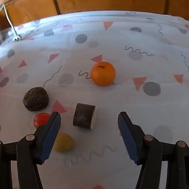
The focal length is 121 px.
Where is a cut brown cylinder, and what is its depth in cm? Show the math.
Location: (84, 118)
Edge pixels: (82, 128), (87, 104)
Size in pixels = √((87 - 82)² + (128 - 104)²) = 25 px
Physical size ≈ 2.8 cm
Depth = focal length · physical size / size in pixels = 121 · 2.8 / 25 = 13.6 cm
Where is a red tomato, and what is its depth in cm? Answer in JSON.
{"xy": [41, 119], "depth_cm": 14.1}
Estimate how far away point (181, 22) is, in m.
0.279
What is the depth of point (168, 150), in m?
0.060
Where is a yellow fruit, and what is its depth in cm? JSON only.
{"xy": [64, 142], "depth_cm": 12.2}
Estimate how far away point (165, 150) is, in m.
0.061
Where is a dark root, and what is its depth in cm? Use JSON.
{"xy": [35, 99], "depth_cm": 16.5}
